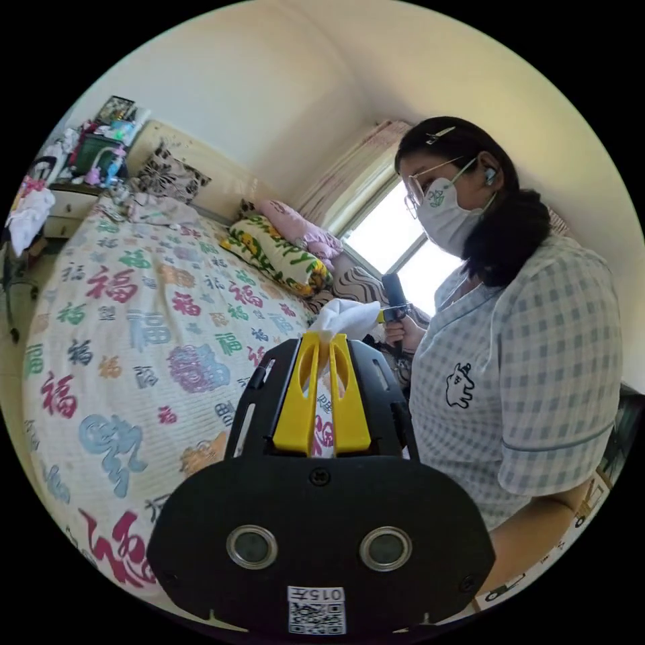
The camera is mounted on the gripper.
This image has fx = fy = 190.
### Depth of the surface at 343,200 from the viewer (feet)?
6.9 ft

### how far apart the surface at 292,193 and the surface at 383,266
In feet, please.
5.8 ft

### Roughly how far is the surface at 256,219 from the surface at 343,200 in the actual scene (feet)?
3.8 ft

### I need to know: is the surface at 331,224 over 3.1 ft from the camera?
yes

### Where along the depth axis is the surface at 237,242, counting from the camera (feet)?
4.9 ft

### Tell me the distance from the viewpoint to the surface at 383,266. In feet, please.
7.5 ft

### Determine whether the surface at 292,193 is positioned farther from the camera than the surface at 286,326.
yes

